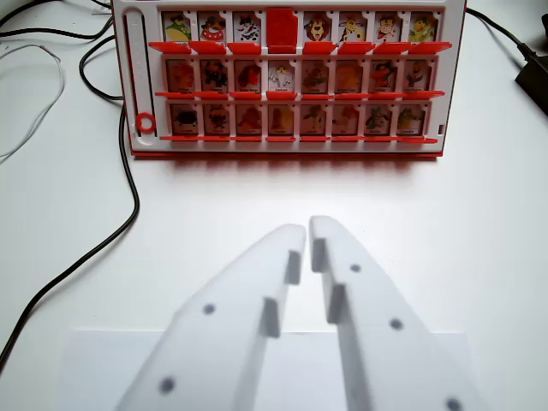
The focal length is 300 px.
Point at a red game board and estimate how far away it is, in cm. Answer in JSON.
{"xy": [287, 82], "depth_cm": 27.8}
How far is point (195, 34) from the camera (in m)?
0.265
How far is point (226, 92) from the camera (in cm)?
28.0
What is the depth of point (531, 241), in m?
0.255
